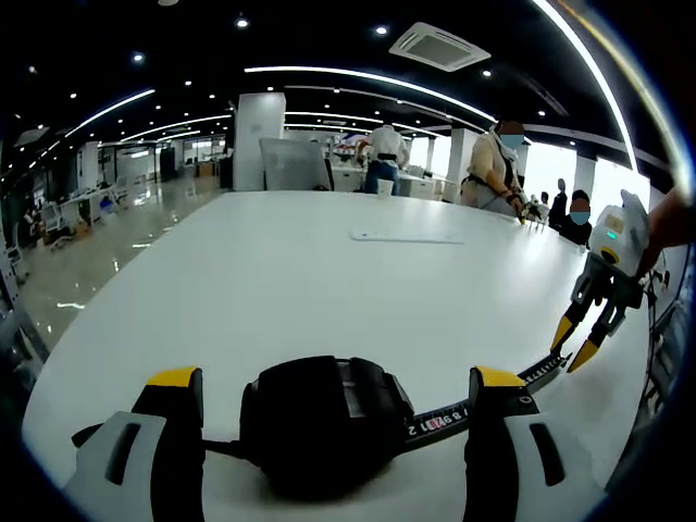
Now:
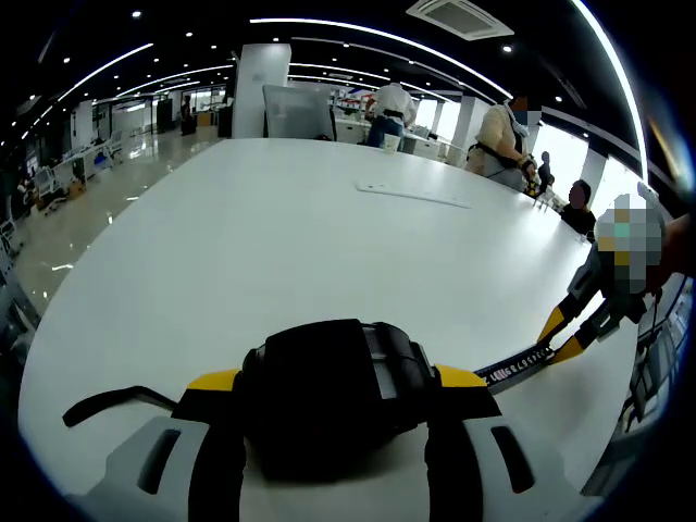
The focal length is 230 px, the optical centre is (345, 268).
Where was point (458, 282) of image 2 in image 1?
[451, 317]
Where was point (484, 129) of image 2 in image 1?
[474, 161]
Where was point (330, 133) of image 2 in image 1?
[326, 182]
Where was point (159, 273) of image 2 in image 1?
[168, 320]
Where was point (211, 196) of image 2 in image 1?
[214, 249]
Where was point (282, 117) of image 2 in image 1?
[280, 168]
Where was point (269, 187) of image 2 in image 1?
[268, 241]
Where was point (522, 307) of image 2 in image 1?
[519, 331]
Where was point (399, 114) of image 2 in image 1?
[393, 157]
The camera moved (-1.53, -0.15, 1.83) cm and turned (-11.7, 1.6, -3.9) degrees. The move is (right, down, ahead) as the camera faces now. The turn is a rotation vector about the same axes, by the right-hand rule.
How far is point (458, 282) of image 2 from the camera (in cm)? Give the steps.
Same point in image 1: (451, 317)
Lens distortion: too large to triangulate
Depth by eye ≈ 26.5 cm
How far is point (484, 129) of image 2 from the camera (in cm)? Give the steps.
Same point in image 1: (474, 161)
Lens distortion: too large to triangulate
Depth by eye ≈ 104.7 cm
